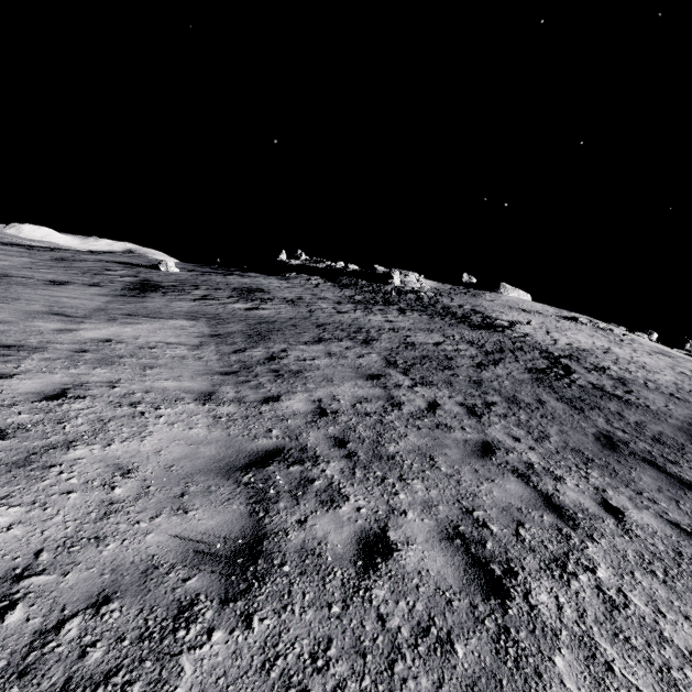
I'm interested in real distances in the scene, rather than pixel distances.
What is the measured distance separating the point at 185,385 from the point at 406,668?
19.1ft

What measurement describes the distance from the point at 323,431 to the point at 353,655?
12.0 feet

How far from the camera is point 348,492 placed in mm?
4176

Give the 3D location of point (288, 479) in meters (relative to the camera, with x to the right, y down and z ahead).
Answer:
(-0.69, 1.60, 4.23)

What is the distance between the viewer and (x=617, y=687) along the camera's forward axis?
7.90ft

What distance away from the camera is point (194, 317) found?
47.1 feet

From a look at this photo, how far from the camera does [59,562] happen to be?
98.9 inches

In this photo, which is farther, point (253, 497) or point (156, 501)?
point (253, 497)

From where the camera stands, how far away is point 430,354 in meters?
14.4

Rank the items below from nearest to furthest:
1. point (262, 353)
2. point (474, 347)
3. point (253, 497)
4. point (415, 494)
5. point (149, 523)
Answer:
point (149, 523) → point (253, 497) → point (415, 494) → point (262, 353) → point (474, 347)

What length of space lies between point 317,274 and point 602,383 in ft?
131

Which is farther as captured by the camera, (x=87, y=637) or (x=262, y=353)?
(x=262, y=353)

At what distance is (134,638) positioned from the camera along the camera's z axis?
2107 millimetres

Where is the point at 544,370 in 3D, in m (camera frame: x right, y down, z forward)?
(8.28, 1.01, 14.73)

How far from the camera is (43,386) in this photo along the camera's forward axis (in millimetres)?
5120

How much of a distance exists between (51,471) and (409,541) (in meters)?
3.57

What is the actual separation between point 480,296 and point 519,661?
4620 centimetres

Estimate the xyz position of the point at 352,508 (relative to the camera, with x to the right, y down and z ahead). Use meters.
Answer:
(0.07, 1.79, 3.86)

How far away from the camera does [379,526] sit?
3638mm

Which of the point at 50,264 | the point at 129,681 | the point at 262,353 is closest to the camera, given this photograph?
the point at 129,681

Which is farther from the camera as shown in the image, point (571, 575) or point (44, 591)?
point (571, 575)

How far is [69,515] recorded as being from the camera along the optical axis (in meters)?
2.95

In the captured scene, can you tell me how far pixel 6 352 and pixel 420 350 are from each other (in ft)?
41.3
